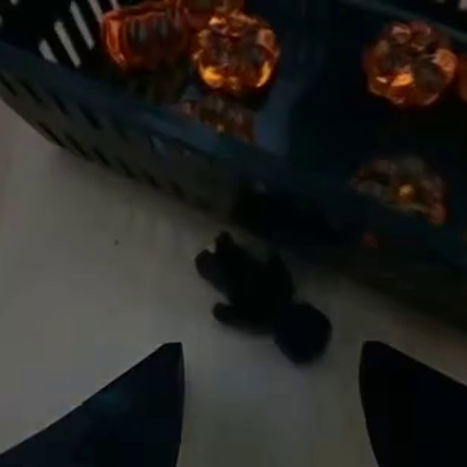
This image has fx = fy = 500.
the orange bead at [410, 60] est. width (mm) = 22
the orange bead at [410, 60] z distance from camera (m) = 0.132
